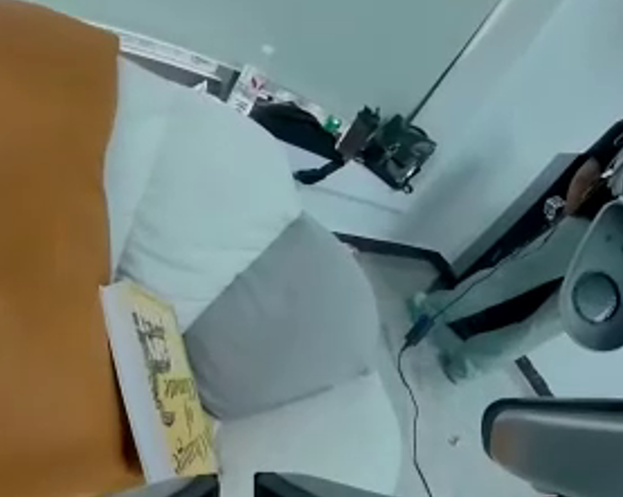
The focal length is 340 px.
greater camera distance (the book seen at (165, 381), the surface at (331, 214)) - The surface at (331, 214).
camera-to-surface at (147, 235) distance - 0.43 meters.
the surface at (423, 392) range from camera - 1.27 meters.
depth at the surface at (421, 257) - 2.43 meters.
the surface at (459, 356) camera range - 1.48 meters.
